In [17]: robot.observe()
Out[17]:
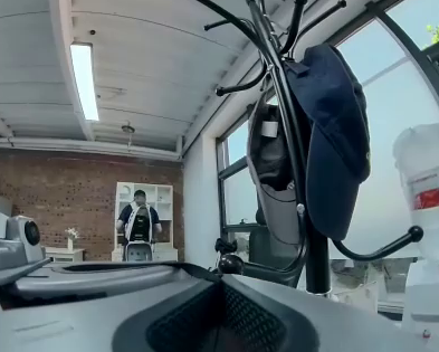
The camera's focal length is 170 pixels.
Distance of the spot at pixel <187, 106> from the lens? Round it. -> About 8 feet
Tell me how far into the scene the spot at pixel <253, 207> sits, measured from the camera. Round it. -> About 6 feet
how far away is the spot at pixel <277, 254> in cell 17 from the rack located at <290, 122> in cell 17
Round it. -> About 3 feet
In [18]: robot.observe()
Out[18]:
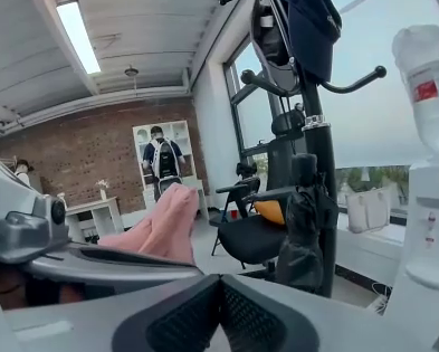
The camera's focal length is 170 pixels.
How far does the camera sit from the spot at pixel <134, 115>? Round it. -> About 10 feet
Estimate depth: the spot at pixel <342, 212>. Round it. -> About 4 feet
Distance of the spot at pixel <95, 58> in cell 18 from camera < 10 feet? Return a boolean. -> True
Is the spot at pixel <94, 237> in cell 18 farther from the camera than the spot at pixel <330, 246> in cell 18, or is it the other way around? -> The spot at pixel <94, 237> in cell 18
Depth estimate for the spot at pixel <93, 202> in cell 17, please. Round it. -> About 8 feet
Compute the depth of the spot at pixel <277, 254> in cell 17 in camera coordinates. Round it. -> About 3 feet
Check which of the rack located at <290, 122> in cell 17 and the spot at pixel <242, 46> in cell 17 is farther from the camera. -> The spot at pixel <242, 46> in cell 17
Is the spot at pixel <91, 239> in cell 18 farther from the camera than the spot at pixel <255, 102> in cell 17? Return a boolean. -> True
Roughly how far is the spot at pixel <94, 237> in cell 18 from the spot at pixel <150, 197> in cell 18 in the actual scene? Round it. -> About 4 feet
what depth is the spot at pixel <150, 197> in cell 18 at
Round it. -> About 9 feet
